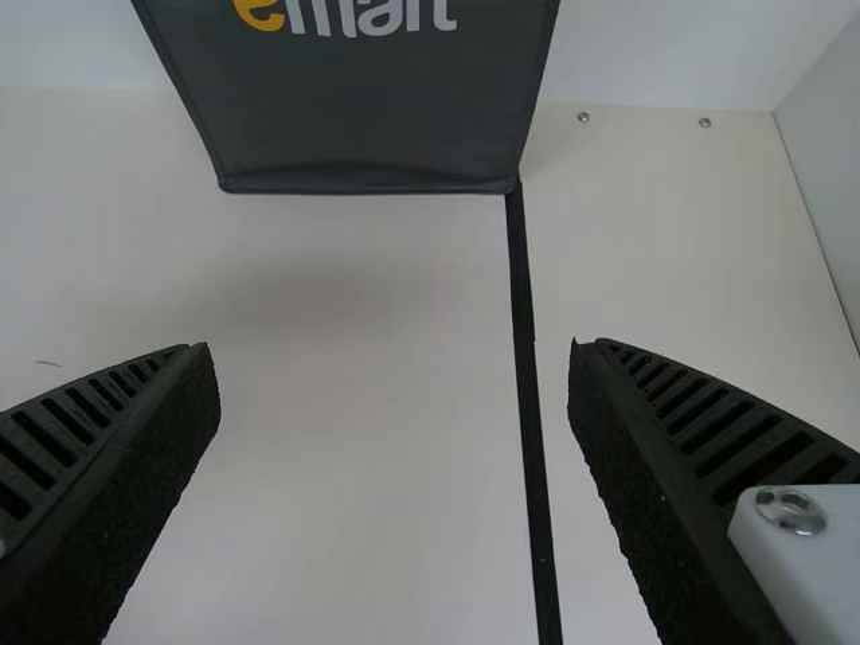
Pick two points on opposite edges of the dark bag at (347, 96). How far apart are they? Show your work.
Actual span ≈ 28.8 cm
Opposite edges: (182, 96), (535, 96)
Apparent span = 535 - 182 = 353 px
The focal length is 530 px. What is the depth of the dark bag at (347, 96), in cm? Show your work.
Depth = focal length · actual span / apparent span = 530 · 28.8 / 353 = 43.2 cm
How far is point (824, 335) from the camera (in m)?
0.491
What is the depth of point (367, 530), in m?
0.400
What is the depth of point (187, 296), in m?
0.475
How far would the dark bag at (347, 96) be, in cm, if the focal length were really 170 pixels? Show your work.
Depth = focal length · actual span / apparent span = 170 · 28.8 / 353 = 13.9 cm
